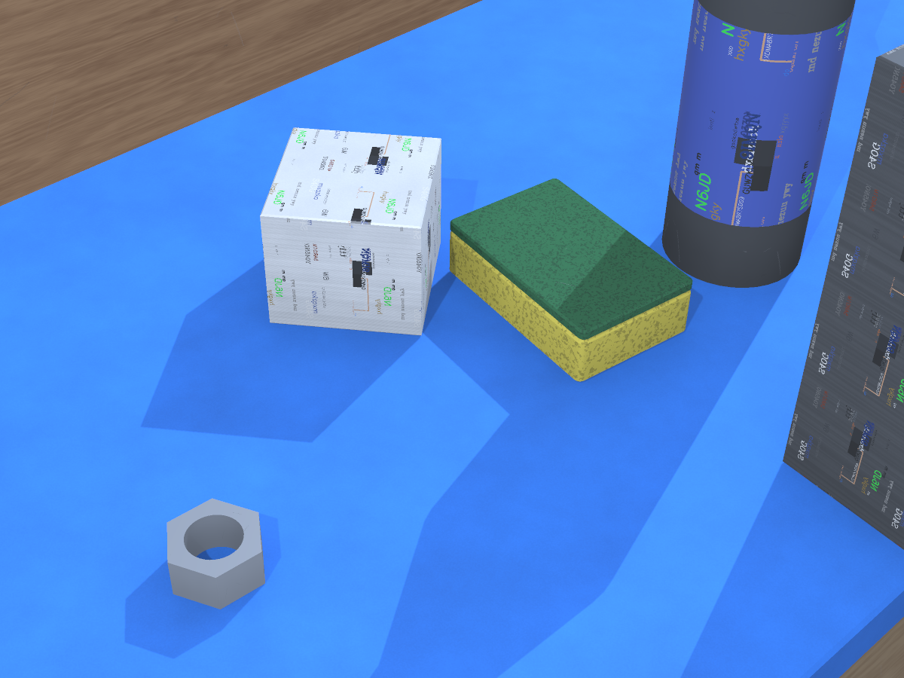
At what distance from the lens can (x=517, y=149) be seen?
0.856m

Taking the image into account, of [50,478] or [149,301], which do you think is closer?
[50,478]

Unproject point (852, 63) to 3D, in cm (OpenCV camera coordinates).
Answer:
(26.5, -18.2, 94.0)

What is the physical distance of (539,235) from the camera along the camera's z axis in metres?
0.733

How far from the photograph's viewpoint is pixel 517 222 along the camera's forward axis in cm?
74.1

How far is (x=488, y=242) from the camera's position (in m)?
0.728

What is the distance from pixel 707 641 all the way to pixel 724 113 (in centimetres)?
26.2

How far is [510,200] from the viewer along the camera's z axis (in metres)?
0.756

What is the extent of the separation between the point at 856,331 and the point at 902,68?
119mm

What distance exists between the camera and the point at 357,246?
690 mm

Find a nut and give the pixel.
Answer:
(218, 573)

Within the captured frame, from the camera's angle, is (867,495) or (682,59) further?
(682,59)

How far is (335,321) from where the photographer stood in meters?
0.723

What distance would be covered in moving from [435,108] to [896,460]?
1.326 feet

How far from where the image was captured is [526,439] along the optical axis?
667 mm

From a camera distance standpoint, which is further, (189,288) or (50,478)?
(189,288)

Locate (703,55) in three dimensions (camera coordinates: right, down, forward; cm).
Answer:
(12.2, -13.8, 68.9)

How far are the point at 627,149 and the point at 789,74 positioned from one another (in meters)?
0.193
